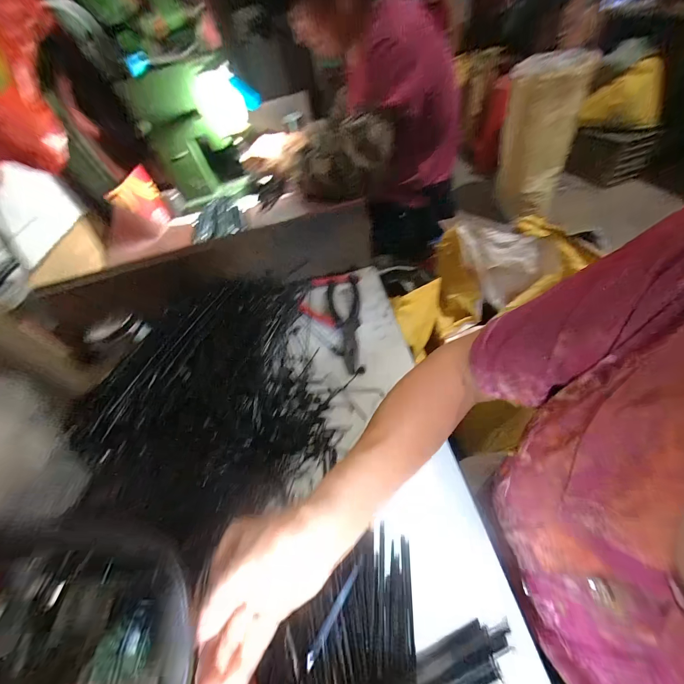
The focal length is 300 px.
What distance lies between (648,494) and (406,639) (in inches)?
7.95

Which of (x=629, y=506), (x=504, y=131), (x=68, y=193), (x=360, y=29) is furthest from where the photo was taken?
(x=504, y=131)

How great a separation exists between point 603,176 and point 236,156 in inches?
78.11

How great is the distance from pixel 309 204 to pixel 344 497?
27.66 inches

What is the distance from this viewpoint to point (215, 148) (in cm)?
75.4

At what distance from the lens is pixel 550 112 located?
4.312 feet

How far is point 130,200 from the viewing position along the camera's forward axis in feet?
2.241

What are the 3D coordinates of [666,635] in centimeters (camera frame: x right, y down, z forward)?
(15.3, 13.8, 14.0)

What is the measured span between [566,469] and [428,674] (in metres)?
0.178

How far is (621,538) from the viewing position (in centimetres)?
15.2

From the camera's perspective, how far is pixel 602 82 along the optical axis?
4.524 ft

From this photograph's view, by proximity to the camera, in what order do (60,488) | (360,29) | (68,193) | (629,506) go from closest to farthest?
(629,506) < (60,488) < (360,29) < (68,193)

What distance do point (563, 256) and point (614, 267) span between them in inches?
24.04

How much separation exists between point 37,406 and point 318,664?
1.388ft

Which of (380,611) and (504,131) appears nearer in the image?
(380,611)

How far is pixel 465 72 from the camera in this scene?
74.21 inches

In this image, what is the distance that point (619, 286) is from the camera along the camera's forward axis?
0.191 metres

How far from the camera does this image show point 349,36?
60.7 centimetres

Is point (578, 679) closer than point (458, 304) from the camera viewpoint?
Yes

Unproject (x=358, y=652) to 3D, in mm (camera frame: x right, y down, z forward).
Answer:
(12, 232, 222)

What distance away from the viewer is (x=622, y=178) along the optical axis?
1.657 meters

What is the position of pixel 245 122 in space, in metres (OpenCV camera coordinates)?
(-0.239, -0.543, 0.733)

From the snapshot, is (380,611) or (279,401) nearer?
(380,611)
